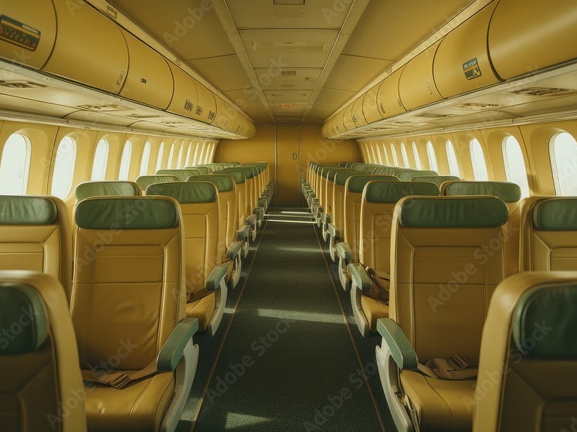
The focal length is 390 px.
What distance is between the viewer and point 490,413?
106 centimetres

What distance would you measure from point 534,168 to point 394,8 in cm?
329

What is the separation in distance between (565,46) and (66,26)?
3.02m

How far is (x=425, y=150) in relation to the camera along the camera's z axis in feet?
34.7

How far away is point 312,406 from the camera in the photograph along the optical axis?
122 inches

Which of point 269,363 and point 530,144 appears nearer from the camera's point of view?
point 269,363

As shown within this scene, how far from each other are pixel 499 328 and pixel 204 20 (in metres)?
4.54

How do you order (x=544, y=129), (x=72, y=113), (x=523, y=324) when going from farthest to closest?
(x=544, y=129)
(x=72, y=113)
(x=523, y=324)

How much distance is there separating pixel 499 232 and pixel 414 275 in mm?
632

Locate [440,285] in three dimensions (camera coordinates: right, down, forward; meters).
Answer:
(1.00, 0.46, 2.58)

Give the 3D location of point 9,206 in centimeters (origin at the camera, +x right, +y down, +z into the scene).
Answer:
(-190, -6, 264)

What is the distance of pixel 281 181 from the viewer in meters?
18.4

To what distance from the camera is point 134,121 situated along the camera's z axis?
19.5 ft

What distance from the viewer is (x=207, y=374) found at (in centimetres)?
355

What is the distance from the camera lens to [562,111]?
419 cm

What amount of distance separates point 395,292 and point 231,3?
3030 millimetres

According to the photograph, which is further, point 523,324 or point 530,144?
point 530,144

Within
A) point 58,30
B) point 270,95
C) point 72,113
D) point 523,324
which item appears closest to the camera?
point 523,324

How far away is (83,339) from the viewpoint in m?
2.47

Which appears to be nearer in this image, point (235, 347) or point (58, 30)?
point (58, 30)

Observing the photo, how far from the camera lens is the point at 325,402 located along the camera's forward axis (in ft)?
10.3

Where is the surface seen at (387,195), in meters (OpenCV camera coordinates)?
(1.01, -0.21, 4.00)

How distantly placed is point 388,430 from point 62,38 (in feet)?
11.4
